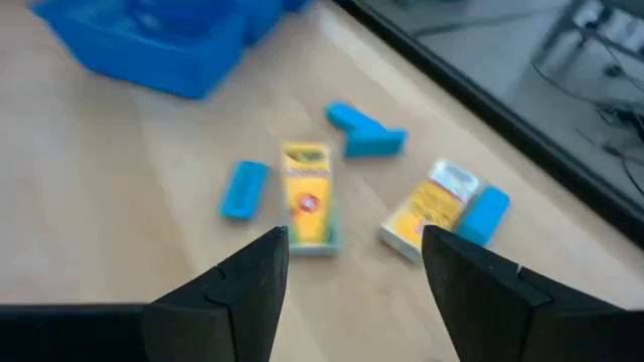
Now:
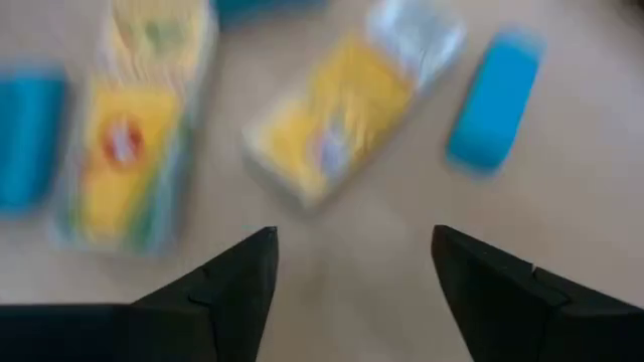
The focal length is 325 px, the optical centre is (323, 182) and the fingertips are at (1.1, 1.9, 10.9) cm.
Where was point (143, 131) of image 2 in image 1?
[315, 195]
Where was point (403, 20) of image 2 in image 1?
[450, 172]
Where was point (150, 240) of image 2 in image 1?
[333, 242]
